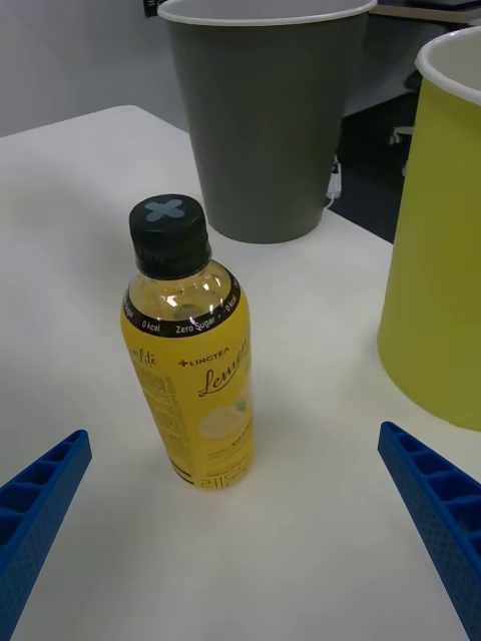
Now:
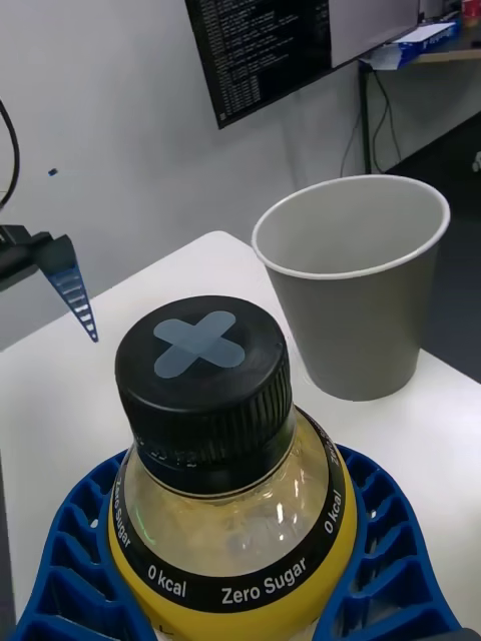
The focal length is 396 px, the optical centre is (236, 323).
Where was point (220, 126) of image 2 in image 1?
[147, 14]
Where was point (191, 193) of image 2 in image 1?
[108, 99]
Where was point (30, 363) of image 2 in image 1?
out of view
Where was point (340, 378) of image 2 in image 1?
[240, 206]
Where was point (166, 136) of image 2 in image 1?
[84, 19]
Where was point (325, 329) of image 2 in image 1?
[230, 121]
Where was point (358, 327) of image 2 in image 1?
[266, 118]
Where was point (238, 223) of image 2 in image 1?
hidden
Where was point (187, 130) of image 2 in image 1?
[110, 20]
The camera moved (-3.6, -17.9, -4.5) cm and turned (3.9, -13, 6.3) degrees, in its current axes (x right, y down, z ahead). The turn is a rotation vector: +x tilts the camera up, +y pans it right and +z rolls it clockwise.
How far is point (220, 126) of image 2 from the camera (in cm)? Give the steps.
In image 1: (147, 14)
Lens distortion: too large to triangulate
Depth ≈ 144.1 cm
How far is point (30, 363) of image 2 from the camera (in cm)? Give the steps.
In image 1: out of view, so can't triangulate
Depth ≈ 79.6 cm
